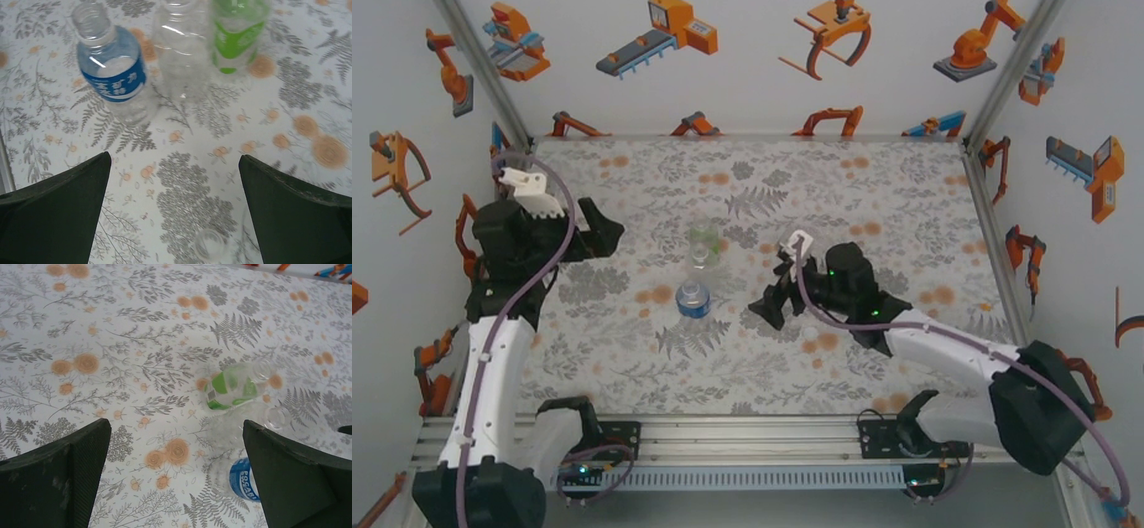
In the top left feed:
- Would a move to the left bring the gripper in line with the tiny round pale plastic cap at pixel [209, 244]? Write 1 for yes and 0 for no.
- 0
